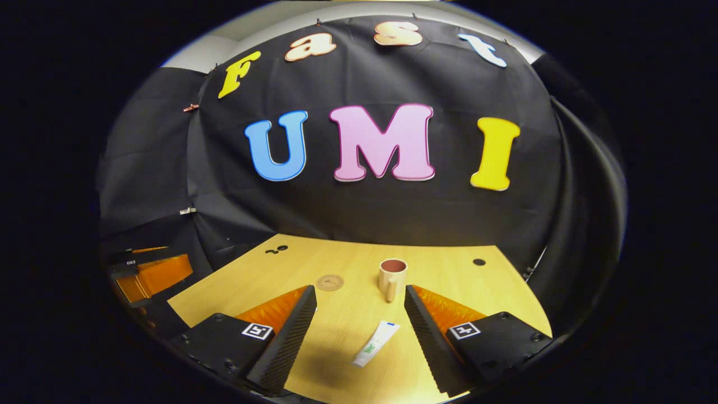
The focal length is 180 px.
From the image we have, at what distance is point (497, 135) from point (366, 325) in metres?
0.792

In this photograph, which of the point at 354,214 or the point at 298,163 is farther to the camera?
the point at 354,214

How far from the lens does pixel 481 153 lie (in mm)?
511

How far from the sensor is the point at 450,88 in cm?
44.0

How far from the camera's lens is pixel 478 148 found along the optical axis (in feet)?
1.661

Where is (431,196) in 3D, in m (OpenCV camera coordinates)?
(0.263, -0.044, 0.623)

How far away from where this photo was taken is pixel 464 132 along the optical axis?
1.641 feet

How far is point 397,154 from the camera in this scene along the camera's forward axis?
0.581 metres

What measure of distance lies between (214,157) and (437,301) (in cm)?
95.6

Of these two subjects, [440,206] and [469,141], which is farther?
[440,206]

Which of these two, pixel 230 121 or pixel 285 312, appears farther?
pixel 230 121

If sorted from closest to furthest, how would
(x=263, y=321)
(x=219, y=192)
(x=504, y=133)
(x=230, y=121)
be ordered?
(x=263, y=321), (x=504, y=133), (x=230, y=121), (x=219, y=192)

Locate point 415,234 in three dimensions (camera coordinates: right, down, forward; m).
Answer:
(0.231, 0.131, 0.712)

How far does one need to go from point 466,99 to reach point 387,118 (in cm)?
31.1

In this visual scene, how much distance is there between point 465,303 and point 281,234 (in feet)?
3.014

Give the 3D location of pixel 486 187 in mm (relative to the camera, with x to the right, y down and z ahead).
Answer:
(472, -84, 553)

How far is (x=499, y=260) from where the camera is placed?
549 millimetres

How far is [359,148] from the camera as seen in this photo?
0.596 meters

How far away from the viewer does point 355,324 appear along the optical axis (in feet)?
1.165

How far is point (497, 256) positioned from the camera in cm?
57.5

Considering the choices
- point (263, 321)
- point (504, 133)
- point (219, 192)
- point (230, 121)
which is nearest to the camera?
point (263, 321)

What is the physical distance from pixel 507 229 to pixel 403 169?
22.12 inches

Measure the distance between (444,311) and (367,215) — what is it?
63.2cm
